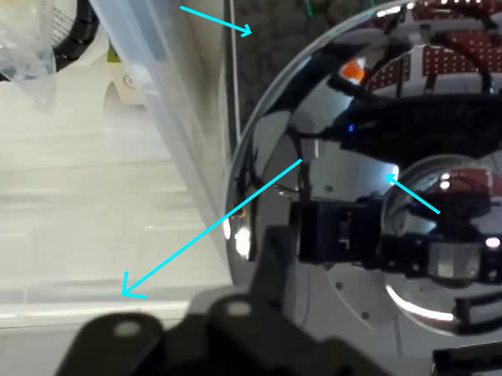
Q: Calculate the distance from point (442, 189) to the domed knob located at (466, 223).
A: 0.011 m
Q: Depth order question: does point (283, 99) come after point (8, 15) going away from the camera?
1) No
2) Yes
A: 1
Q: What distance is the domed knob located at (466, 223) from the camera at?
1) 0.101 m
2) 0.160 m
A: 2
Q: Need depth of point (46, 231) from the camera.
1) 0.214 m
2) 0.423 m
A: 2
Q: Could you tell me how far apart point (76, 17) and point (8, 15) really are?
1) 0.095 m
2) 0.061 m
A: 2
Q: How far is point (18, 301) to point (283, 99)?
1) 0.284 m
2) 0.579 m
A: 1
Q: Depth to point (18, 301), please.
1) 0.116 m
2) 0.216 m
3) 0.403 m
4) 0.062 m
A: 3
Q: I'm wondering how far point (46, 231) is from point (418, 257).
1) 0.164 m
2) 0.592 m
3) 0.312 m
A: 3
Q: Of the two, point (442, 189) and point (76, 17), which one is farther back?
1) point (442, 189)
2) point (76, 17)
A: 2
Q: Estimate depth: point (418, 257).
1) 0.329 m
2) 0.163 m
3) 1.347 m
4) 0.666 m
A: 2
